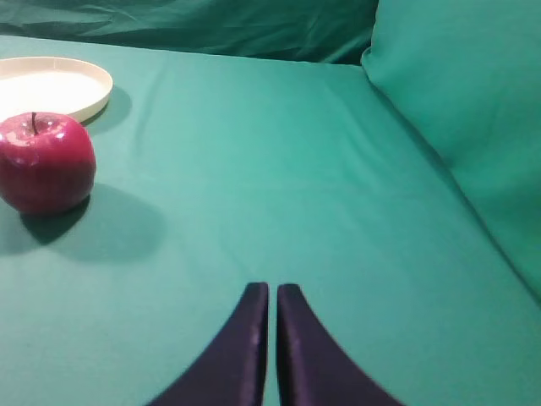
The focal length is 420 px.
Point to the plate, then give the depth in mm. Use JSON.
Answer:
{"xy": [51, 85], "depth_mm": 520}

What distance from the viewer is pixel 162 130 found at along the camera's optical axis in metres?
0.462

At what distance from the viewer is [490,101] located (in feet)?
1.179

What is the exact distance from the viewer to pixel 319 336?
0.288 ft

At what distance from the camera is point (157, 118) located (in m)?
0.482

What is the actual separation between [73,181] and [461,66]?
357mm

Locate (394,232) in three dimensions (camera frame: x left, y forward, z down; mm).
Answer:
(-106, 356, 31)

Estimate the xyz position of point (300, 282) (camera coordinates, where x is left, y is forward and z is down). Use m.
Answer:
(-0.023, 0.304, 0.063)

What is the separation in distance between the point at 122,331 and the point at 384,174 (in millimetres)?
287

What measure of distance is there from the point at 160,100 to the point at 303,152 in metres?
0.200

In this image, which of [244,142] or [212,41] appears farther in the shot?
[212,41]

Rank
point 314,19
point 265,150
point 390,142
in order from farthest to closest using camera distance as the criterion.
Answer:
point 314,19 > point 390,142 > point 265,150

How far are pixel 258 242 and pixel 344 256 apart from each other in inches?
2.71

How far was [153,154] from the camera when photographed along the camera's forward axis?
1.384 ft

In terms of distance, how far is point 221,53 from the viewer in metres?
0.708

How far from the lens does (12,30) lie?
0.681 meters

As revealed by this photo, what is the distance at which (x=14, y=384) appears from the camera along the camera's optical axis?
229mm

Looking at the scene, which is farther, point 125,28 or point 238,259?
point 125,28

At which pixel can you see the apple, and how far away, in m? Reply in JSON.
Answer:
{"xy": [44, 163], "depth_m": 0.297}
